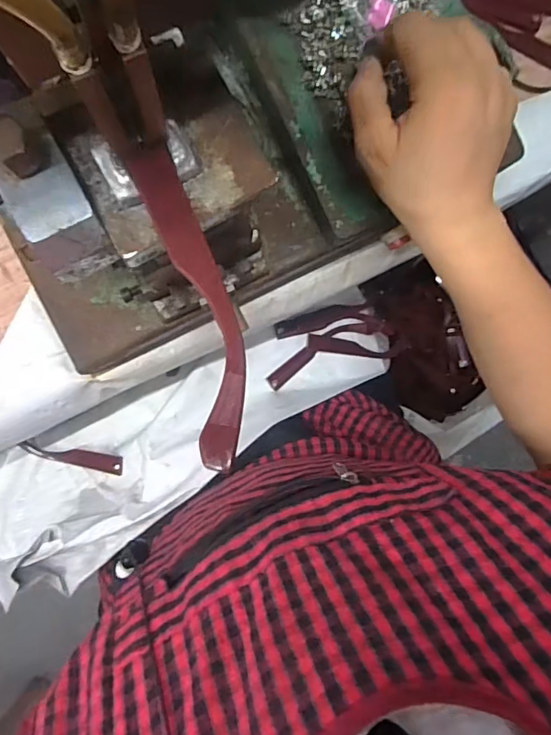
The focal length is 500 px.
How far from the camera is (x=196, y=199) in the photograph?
0.23 m

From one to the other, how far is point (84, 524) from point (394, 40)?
0.45 meters

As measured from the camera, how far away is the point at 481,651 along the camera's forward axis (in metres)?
0.20

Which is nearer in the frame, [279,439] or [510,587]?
[510,587]

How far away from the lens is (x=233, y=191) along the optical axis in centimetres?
22.8

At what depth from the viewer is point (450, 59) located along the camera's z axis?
27.3cm

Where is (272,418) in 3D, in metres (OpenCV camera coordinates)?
(-0.003, 0.051, 0.506)

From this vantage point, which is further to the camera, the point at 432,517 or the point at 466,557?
the point at 432,517

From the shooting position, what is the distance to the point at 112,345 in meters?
0.38

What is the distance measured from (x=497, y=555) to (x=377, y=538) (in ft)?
0.19

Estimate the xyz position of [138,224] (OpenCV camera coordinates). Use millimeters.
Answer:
(-62, -65, 227)

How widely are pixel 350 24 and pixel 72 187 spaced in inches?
10.47

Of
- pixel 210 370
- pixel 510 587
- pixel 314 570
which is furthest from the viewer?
pixel 210 370

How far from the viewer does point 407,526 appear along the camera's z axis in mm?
262

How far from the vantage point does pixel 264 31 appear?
0.36m

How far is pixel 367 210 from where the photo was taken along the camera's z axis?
1.198 ft

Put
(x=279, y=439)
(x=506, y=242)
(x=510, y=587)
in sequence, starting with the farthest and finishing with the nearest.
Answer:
(x=279, y=439), (x=506, y=242), (x=510, y=587)

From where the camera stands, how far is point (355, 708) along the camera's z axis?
0.606 feet

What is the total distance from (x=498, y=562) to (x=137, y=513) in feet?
1.03

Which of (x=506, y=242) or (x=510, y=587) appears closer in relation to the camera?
(x=510, y=587)

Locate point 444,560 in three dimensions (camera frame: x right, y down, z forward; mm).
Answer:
(82, 94, 242)

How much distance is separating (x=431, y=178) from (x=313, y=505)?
204mm

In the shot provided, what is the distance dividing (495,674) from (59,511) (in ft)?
1.56
